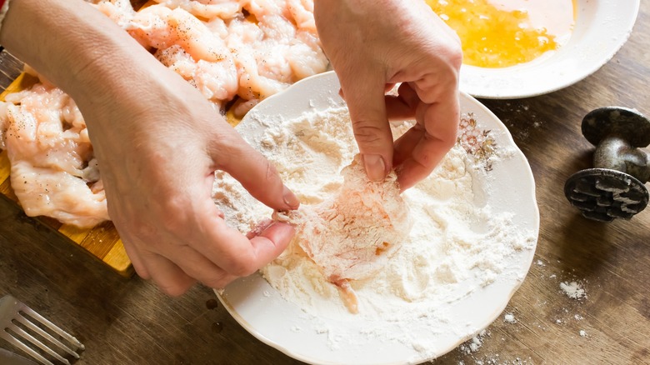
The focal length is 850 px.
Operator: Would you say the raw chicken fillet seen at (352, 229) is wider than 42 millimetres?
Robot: Yes
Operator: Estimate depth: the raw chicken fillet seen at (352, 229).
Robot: 52.5 centimetres
